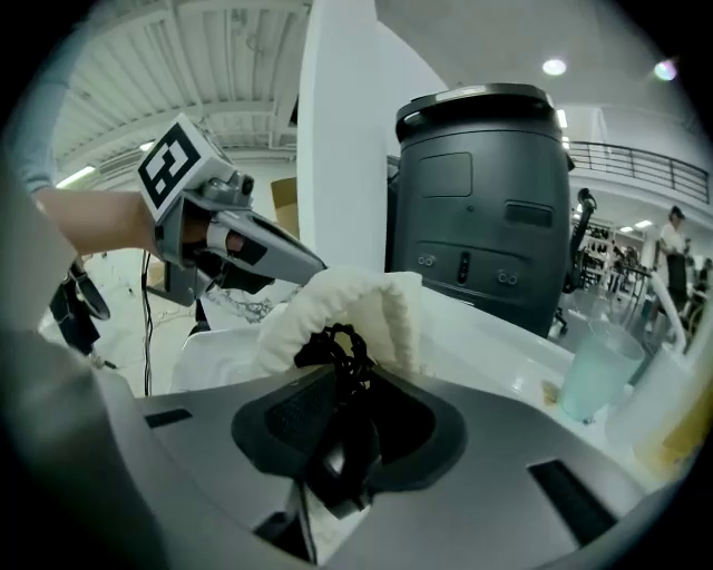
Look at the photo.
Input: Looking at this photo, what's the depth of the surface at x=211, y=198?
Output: 9.9 centimetres
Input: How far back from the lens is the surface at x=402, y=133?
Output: 43.3 centimetres
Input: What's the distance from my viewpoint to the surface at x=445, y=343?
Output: 23.2 centimetres
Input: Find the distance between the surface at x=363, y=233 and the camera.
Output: 49.5 centimetres
